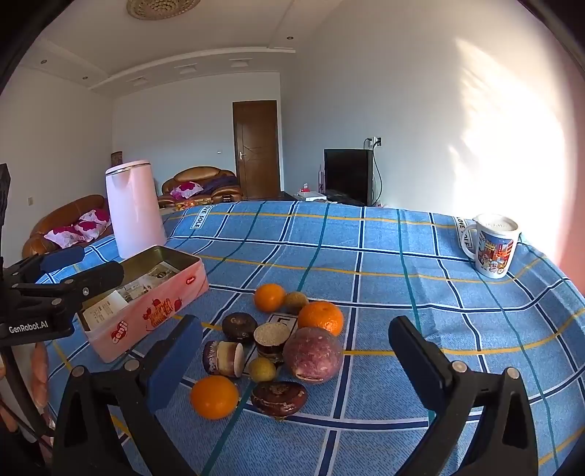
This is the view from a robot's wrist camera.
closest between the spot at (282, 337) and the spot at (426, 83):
The spot at (282, 337)
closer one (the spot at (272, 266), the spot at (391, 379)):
The spot at (391, 379)
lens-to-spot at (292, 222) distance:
0.47m
